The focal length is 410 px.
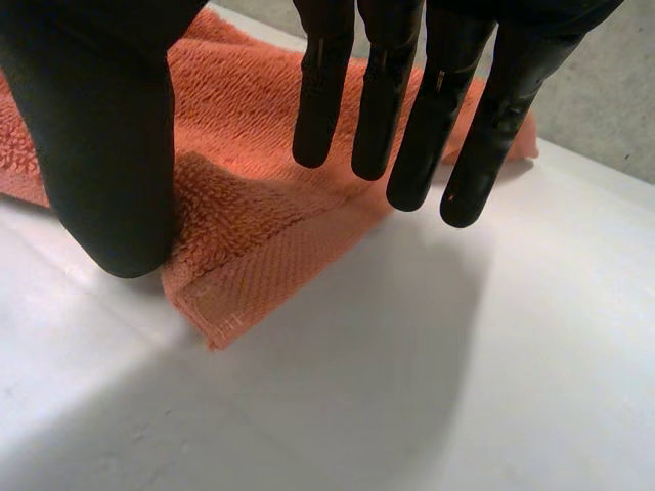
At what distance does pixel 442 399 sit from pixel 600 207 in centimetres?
30.9

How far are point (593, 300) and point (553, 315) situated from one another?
0.046 metres

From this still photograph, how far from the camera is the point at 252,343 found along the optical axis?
197 mm

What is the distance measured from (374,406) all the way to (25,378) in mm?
148

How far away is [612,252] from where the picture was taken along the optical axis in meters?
0.333

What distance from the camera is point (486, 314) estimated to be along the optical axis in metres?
0.247

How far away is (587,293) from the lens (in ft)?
0.934

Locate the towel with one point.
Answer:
(257, 175)

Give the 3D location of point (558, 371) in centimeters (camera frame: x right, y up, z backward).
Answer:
(13.3, -7.4, -22.7)

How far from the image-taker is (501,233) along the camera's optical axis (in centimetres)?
31.6

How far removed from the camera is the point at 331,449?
0.168m

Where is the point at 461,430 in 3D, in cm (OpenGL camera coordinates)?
(6.4, -8.8, -18.8)

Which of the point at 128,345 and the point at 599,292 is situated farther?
the point at 599,292

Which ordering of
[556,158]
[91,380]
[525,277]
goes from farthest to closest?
1. [556,158]
2. [525,277]
3. [91,380]

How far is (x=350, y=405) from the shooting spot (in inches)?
7.26

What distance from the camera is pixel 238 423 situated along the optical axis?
0.168m

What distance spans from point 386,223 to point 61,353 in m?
0.204
